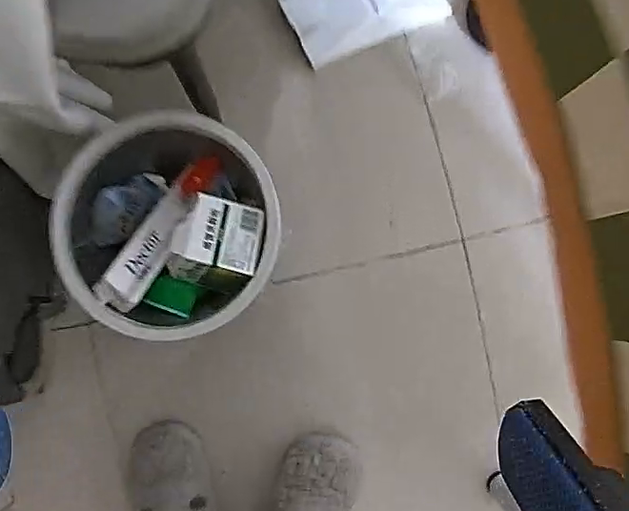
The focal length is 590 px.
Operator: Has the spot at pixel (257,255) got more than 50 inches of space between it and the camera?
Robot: No
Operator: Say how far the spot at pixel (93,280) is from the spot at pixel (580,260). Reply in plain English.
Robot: The distance is about 20.1 inches.
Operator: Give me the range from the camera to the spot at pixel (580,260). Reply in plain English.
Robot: 13.4 inches or so.
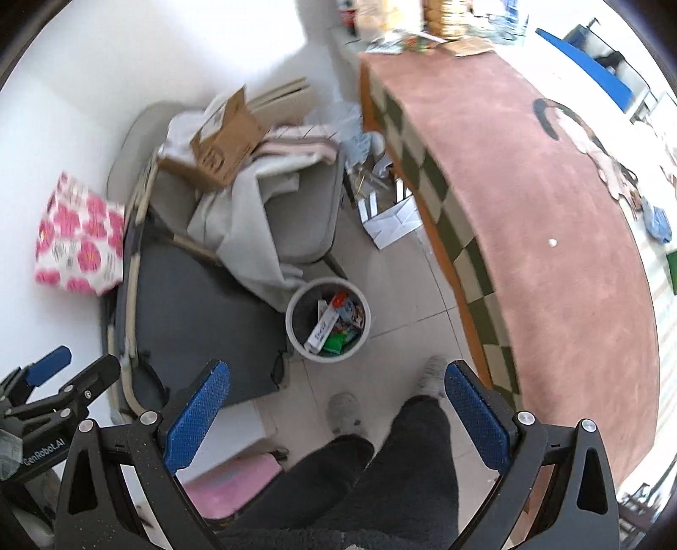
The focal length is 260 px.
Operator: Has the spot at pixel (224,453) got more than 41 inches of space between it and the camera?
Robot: No
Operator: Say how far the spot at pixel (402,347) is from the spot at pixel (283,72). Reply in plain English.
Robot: The distance is about 39.8 inches.
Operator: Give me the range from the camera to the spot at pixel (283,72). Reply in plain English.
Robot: 22.0 inches or so.
